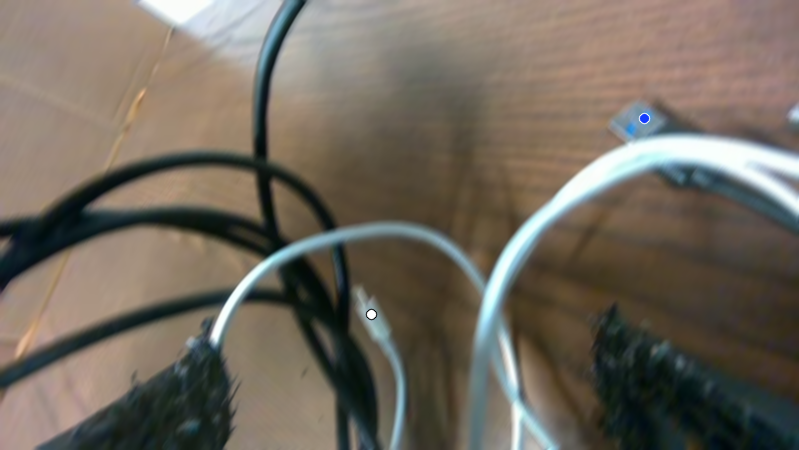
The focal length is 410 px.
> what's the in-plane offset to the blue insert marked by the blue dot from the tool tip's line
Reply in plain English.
The move is 84 mm right and 47 mm up.
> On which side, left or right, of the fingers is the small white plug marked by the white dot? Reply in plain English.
Left, judging by the image.
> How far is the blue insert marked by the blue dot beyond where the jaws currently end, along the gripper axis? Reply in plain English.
67 mm ahead.
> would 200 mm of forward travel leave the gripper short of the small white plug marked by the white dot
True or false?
false
